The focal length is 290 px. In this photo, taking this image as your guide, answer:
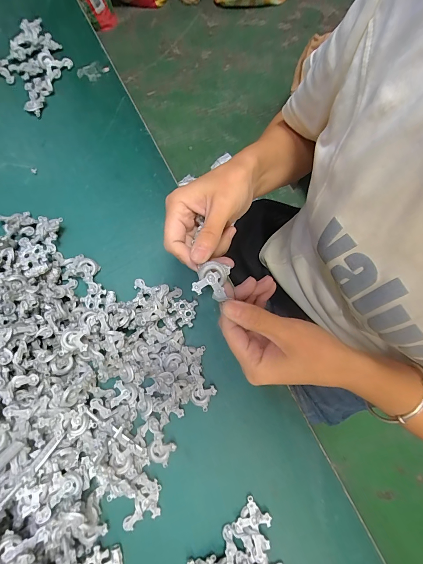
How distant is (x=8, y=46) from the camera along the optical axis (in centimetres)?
43.7

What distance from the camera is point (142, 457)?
30.7 centimetres

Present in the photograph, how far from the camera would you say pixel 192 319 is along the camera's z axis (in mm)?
342

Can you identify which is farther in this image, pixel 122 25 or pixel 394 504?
pixel 122 25

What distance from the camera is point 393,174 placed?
219 millimetres

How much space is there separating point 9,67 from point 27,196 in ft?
0.704

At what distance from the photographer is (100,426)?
0.300 meters

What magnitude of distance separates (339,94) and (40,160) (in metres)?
0.374

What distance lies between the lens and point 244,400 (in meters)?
0.335

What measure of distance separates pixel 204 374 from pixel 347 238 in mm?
209

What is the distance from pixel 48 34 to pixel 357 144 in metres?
0.486

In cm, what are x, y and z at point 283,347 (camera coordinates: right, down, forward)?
(5.4, 4.9, 21.5)

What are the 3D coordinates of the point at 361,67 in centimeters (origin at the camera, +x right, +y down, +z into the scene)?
(11.5, -16.5, 22.3)

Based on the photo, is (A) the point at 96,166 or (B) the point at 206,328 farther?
(A) the point at 96,166

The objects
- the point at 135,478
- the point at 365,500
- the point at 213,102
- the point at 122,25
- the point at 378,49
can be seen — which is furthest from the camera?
the point at 122,25

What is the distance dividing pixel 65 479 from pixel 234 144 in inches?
51.78

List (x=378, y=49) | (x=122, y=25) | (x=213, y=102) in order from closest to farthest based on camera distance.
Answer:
(x=378, y=49)
(x=213, y=102)
(x=122, y=25)

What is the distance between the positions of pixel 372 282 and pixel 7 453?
37.6cm

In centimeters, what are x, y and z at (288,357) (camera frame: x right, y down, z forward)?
(5.7, 5.6, 21.4)

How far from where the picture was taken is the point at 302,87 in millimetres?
293

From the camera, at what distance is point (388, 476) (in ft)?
3.140

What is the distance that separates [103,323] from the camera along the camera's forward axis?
312 mm
